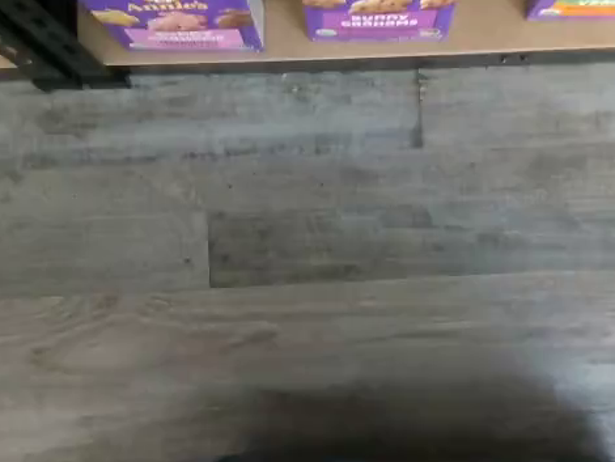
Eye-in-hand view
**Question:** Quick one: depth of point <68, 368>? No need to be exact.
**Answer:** 87 centimeters

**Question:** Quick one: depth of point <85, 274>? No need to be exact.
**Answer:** 88 centimeters

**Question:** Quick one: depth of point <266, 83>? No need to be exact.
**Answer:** 89 centimeters

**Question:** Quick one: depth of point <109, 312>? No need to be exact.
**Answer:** 87 centimeters

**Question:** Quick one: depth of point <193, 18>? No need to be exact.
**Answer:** 71 centimeters

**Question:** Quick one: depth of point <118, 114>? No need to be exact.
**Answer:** 89 centimeters

